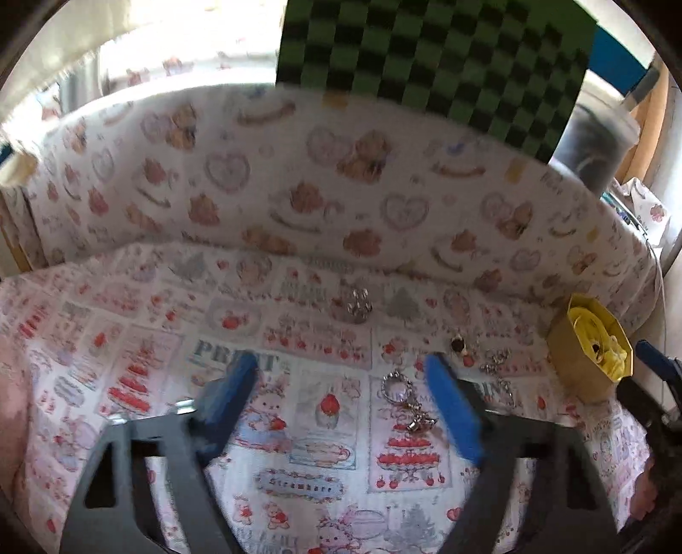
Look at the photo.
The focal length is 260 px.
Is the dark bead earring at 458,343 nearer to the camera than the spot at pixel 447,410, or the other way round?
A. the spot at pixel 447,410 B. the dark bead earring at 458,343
A
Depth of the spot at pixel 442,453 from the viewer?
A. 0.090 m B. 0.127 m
B
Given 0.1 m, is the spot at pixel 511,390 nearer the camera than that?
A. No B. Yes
A
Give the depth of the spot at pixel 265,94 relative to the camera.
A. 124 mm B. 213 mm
A
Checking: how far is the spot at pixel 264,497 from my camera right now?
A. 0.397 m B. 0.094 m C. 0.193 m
B
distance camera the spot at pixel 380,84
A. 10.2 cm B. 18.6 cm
A
